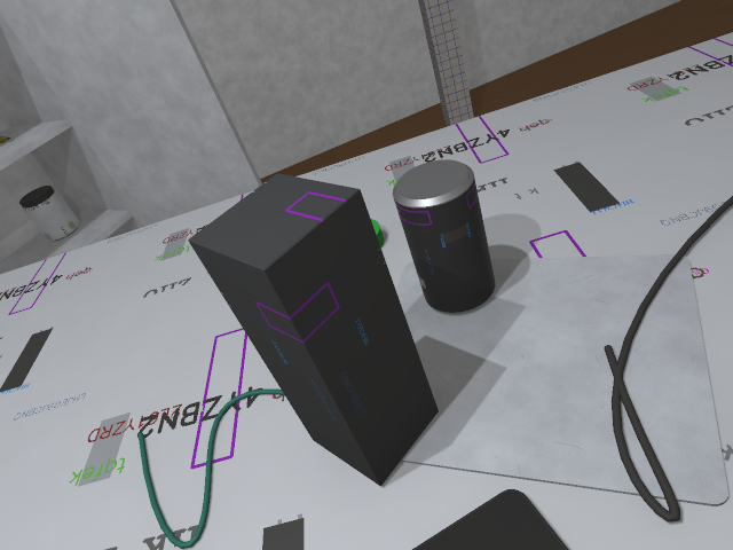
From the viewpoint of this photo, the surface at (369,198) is 68.0 centimeters away.
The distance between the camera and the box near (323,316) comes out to 28.3 centimeters.
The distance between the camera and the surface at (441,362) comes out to 43.4 centimeters.
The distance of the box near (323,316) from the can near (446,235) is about 16.5 centimeters.
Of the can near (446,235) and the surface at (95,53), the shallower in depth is the can near (446,235).
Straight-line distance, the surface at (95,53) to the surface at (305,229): 104.8 centimeters.
